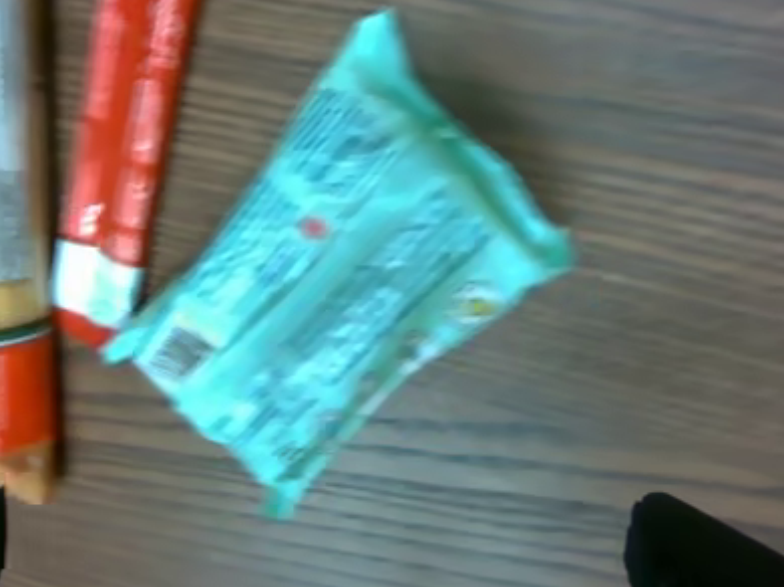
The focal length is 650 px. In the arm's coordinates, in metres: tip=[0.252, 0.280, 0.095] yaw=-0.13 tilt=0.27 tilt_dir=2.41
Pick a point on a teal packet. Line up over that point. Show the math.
Teal packet: at (336, 246)
Where the gripper would land: (388, 338)
Gap right in the image ≈ -0.014 m
Gap up in the image ≈ 0.023 m
Image right, in the arm's axes = (cos(yaw), sin(yaw)) = (cos(-0.13), sin(-0.13)) = (0.992, -0.130)
Image up, in the arm's axes = (-sin(yaw), cos(yaw)) = (0.130, 0.992)
Move = gap right · image right + gap up · image up = -0.014 · (0.992, -0.130) + 0.023 · (0.130, 0.992) = (-0.011, 0.025) m
New position = tip + move = (0.252, 0.280) + (-0.011, 0.025) = (0.241, 0.305) m
Distance to move = √((-0.011)² + 0.025²) = 0.027 m
Already lined up (within 0.02 m)? 0.027 ≥ 0.02, so no
